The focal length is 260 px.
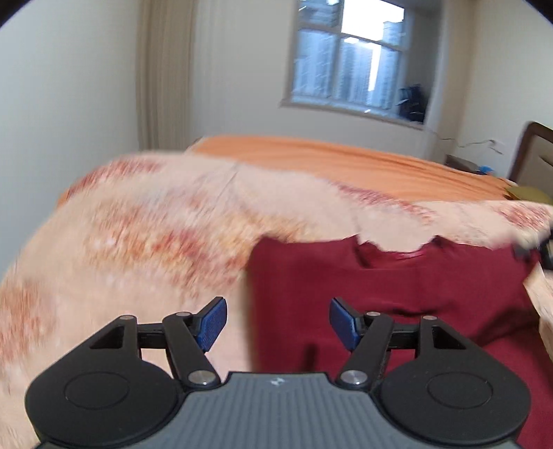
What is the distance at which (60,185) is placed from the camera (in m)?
1.038

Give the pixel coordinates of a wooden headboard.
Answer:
[533, 155]

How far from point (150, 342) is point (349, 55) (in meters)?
3.103

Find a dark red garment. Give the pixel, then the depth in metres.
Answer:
(398, 277), 0.285 metres

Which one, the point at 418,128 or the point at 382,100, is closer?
the point at 418,128

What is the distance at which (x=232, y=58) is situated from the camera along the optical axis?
1.880m

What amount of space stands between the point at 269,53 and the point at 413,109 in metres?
1.718

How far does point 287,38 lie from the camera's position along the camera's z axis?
186.1cm

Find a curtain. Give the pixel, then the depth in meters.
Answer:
[164,74], 1.805 meters

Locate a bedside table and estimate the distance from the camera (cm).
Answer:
(468, 164), 176.6 cm

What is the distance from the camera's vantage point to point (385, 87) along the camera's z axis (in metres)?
2.627

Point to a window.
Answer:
[349,56]

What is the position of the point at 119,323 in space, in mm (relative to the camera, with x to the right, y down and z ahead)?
(-61, 37, 82)

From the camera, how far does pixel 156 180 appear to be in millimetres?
351

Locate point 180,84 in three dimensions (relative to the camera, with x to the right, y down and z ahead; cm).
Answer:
(-81.8, -121.1, 187.9)

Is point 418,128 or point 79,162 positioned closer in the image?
point 79,162

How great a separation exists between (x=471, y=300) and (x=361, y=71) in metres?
2.987

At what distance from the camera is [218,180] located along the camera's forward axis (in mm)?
389

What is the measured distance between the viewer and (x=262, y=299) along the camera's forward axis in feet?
0.769

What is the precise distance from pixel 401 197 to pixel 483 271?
0.532 metres

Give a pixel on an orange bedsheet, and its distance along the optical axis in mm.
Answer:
(328, 155), 1062 mm

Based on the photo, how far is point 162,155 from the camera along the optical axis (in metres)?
0.430

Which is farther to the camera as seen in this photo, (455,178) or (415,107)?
(415,107)
